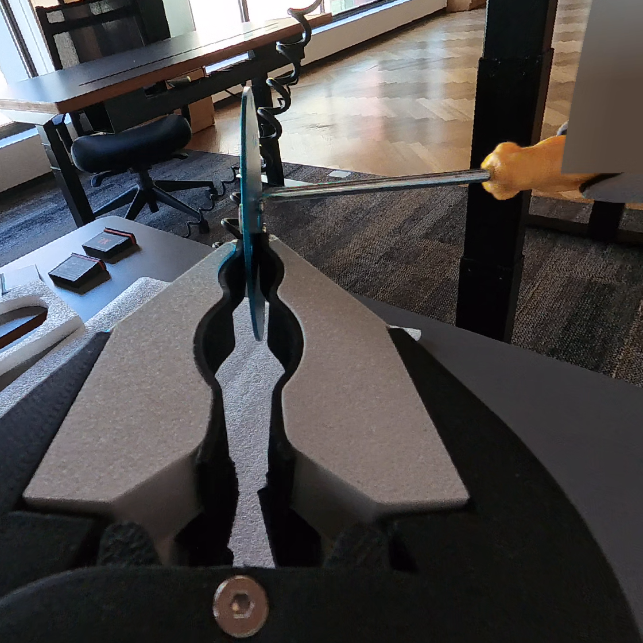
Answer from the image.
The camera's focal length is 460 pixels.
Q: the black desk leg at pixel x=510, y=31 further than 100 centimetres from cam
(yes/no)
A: No
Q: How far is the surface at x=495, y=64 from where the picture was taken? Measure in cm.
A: The surface at x=495, y=64 sits about 58.1 centimetres away.
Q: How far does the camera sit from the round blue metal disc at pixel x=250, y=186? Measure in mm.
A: Estimated at 117 millimetres.
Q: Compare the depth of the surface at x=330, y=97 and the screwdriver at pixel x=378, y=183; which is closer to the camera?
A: The screwdriver at pixel x=378, y=183 is nearer the lens.
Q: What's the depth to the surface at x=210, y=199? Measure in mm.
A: Roughly 2332 millimetres.
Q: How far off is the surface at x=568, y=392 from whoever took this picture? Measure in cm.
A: Roughly 30.0 centimetres.
